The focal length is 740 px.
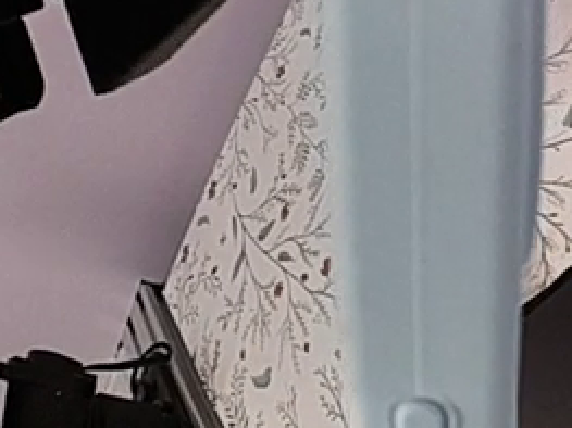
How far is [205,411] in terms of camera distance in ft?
1.76

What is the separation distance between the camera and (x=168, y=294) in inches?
26.48

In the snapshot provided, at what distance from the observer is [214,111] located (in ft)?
2.34

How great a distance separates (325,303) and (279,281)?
0.216ft

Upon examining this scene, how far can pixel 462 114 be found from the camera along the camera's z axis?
1.54 inches

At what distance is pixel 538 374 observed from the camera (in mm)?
260

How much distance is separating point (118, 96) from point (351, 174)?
26.35 inches

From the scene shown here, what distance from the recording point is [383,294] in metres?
0.04

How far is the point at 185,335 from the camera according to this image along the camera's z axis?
611 millimetres

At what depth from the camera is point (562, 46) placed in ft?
1.04

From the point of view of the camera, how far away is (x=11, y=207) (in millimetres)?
683

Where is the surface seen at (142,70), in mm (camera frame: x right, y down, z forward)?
(-29, -28, 143)

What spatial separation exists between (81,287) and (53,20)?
0.26 m

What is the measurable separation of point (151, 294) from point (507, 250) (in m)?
0.70

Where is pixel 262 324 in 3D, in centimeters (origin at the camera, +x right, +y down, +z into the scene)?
(-1.7, 7.4, 49.3)

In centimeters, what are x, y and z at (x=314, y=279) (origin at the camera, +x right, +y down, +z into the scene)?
(1.7, 3.9, 45.0)

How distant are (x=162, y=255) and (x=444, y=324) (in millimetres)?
721

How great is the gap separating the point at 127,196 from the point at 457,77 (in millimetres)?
699
